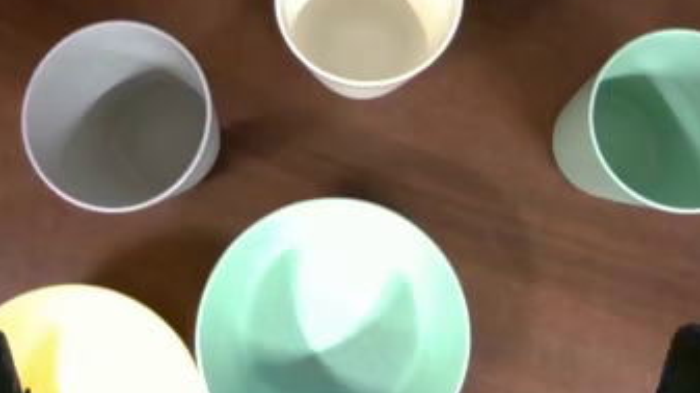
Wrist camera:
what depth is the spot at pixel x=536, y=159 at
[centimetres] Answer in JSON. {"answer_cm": 35.5}
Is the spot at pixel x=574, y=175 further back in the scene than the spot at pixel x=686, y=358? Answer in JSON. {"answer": true}
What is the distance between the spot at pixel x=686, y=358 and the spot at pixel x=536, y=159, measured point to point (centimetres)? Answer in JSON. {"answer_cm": 27.1}
